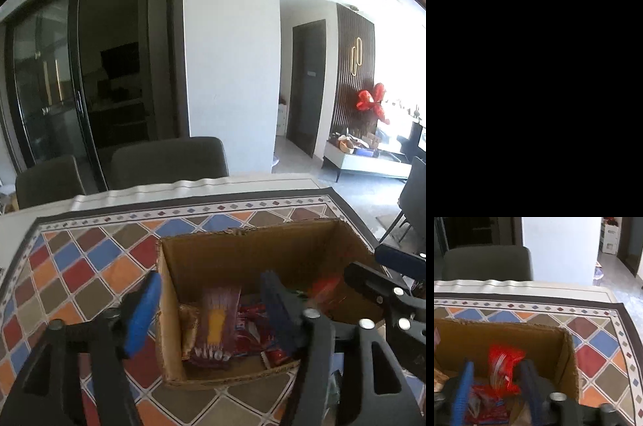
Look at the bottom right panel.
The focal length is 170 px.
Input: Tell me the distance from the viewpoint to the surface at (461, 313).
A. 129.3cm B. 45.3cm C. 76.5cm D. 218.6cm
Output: B
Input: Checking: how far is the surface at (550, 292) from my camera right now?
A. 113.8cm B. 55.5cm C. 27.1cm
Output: B
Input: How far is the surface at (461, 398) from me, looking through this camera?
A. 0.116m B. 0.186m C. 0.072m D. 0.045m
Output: C
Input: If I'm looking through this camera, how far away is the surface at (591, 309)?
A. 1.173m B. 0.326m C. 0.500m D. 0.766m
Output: C
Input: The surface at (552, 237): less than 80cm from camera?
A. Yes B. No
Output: B
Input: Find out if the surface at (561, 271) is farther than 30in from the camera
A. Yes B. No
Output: A
